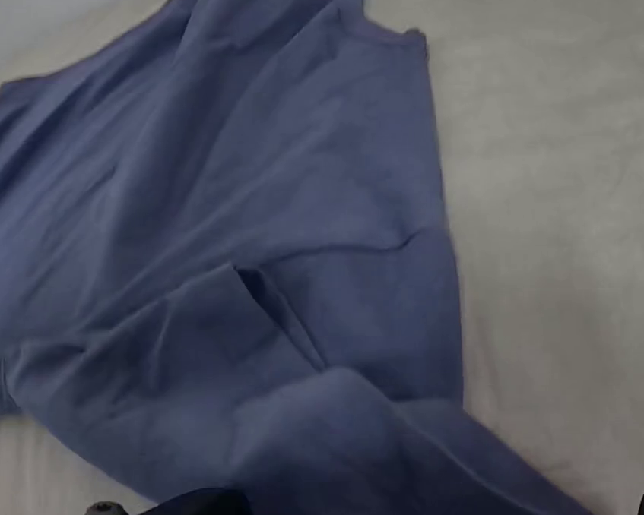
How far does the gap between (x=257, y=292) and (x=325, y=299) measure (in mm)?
29

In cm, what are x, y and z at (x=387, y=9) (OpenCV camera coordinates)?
(3.7, -18.1, 28.2)

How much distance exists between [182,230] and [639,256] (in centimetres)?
19.9

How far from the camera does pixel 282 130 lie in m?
0.226

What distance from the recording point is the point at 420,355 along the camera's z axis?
0.132m

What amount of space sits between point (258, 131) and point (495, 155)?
129 millimetres

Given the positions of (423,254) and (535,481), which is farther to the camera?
(423,254)

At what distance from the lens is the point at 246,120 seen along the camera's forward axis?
0.246 metres

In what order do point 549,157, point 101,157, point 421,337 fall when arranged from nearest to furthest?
1. point 421,337
2. point 549,157
3. point 101,157

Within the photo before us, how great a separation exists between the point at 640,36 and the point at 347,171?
7.68 inches

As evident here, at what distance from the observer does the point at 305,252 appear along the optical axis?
17.2 cm

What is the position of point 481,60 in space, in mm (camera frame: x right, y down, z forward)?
(81, -110, 210)

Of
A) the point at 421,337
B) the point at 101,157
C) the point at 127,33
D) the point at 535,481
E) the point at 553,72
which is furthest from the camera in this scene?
the point at 127,33

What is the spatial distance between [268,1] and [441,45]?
16.1 cm

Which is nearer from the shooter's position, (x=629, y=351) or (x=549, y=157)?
(x=629, y=351)

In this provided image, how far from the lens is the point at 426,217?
0.160 m

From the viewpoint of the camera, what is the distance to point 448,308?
136 millimetres

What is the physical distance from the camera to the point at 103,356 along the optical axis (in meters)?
0.173

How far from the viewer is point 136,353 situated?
0.173 m

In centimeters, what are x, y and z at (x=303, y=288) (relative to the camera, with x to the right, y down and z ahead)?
(-0.7, 1.1, 16.4)

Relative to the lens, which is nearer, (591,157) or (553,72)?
(591,157)

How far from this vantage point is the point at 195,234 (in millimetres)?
201

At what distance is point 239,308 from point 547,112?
158 mm
